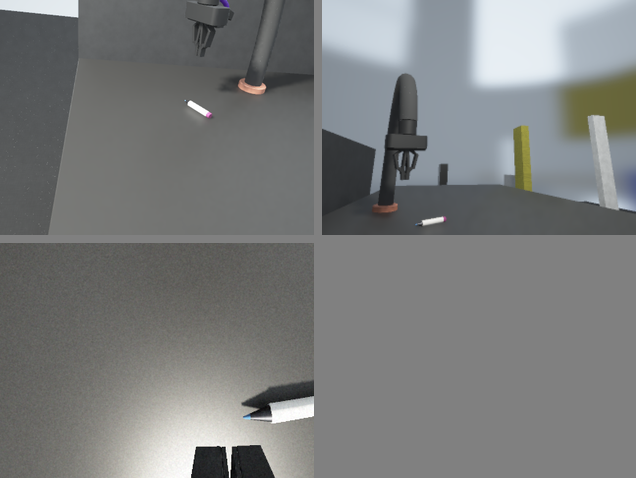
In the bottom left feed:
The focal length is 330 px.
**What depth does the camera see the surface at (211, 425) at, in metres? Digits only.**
0.25

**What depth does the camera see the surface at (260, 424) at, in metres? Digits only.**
0.24

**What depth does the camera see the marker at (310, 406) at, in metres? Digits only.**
0.22

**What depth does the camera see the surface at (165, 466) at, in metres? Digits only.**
0.26

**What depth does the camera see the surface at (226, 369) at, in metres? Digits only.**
0.23

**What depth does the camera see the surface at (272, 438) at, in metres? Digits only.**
0.25

